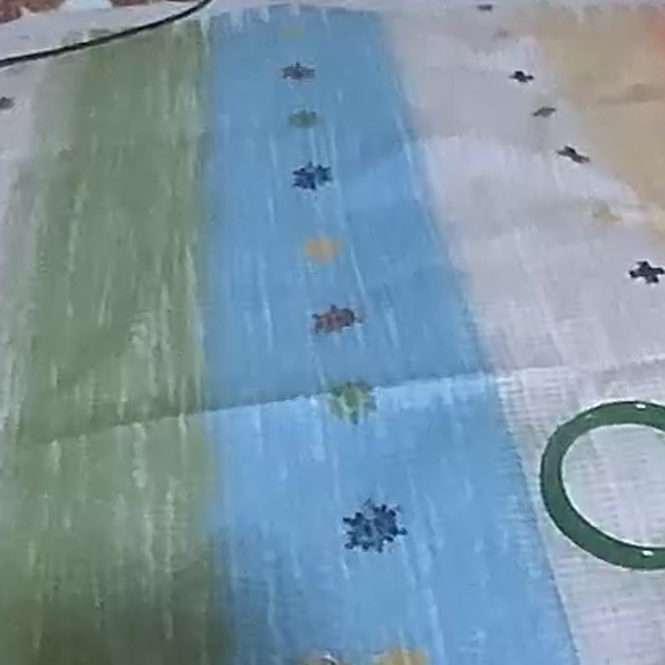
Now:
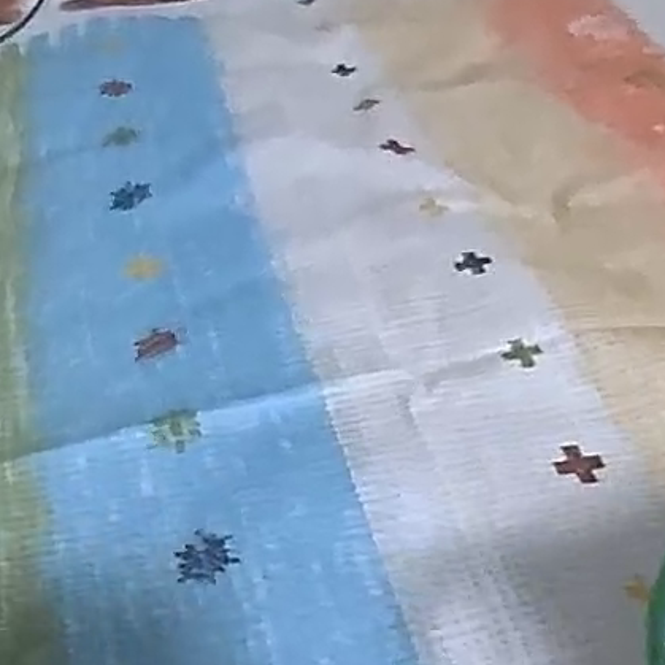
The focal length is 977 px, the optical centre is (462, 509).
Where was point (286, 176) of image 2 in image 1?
[463, 173]
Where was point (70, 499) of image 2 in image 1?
[241, 456]
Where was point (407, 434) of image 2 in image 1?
[574, 428]
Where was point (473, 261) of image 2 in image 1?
[646, 270]
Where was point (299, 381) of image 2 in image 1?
[472, 368]
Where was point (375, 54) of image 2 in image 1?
[552, 64]
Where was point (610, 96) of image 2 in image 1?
out of view
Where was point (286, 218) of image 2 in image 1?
[462, 212]
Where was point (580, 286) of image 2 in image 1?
out of view
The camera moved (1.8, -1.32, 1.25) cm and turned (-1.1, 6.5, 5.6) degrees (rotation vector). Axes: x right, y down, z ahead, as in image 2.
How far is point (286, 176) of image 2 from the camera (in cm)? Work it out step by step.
In image 1: (463, 173)
Lens distortion: too large to triangulate
Depth ≈ 47.1 cm
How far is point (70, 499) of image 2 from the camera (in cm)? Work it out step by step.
In image 1: (241, 456)
Lens distortion: too large to triangulate
Depth ≈ 33.7 cm
